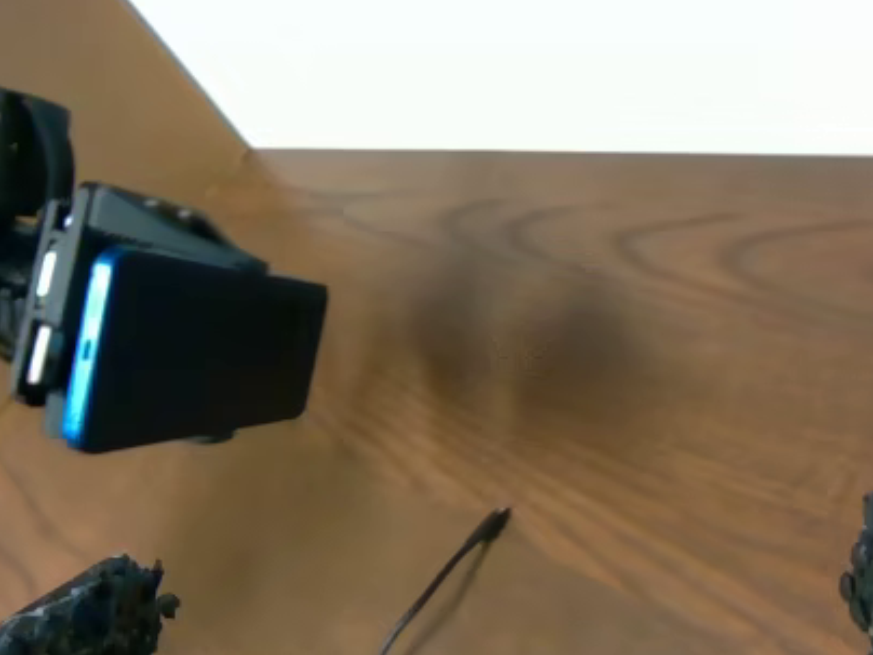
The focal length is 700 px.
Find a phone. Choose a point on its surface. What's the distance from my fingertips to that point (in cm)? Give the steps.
Where the fingertips would meet: at (474, 598), depth ≈ 9.5 cm
Phone: at (195, 346), depth ≈ 26.1 cm
Forward = object depth - fingertip depth = 26.1 - 9.5 = 16.6 cm
Right of the fingertips ≈ -10.4 cm
Down from the fingertips ≈ -3.2 cm
Total distance = √(forward² + right² + down²) = √(16.6² + (-10.4)² + (-3.2)²) = 19.8 cm
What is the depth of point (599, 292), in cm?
52.8
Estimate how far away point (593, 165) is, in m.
0.63
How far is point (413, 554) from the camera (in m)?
0.46
